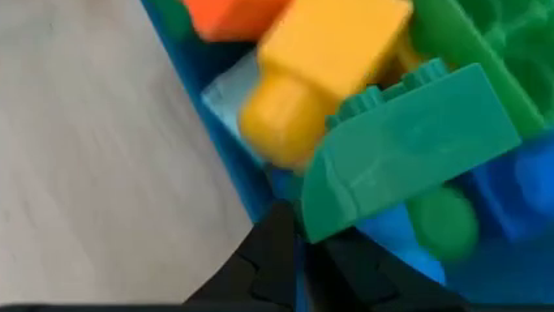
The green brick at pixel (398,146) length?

Approximately 1.6 inches.

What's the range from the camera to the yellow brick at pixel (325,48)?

I'd say 4.7 inches.

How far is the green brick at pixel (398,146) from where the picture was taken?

The depth is 3.3 inches.

